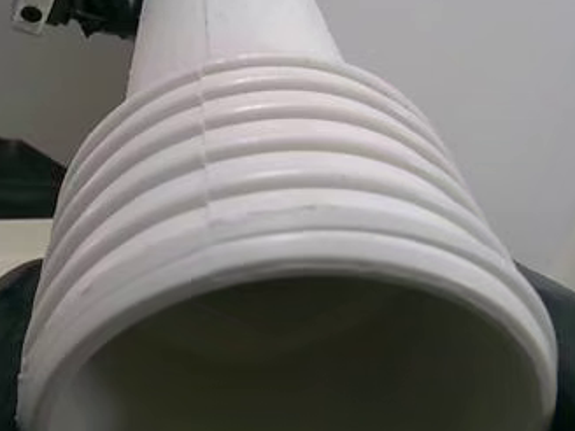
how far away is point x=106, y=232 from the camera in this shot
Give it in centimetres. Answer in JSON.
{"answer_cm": 5.9}
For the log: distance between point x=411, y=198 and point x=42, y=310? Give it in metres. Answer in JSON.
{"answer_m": 0.033}
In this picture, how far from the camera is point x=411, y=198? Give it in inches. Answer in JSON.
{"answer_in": 2.3}
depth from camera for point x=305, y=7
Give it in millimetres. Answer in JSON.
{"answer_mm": 109}
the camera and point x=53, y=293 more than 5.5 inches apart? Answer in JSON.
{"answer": false}
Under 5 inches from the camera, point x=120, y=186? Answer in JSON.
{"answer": true}
